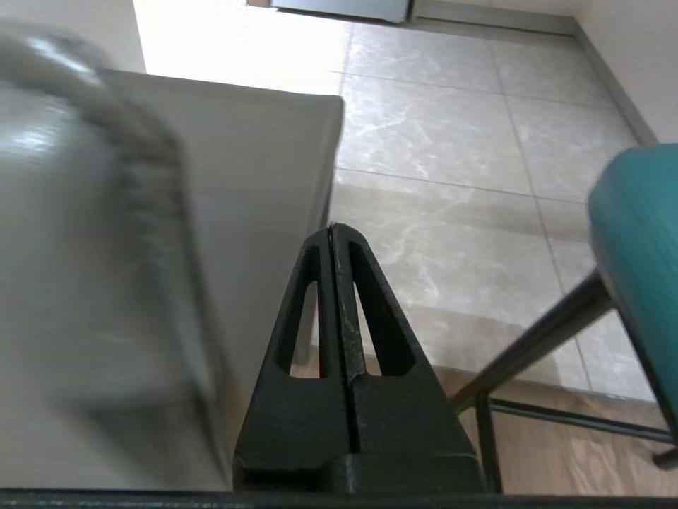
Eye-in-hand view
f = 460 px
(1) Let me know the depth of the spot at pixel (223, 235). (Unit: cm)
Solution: 33.1 centimetres
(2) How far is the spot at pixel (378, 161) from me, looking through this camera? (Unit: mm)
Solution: 1440 millimetres
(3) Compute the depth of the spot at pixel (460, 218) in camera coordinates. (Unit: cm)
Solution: 129.7 centimetres
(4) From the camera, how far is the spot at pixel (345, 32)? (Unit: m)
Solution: 2.077 metres
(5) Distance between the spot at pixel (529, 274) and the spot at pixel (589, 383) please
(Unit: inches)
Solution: 11.6 inches
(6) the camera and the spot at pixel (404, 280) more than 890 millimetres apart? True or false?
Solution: True
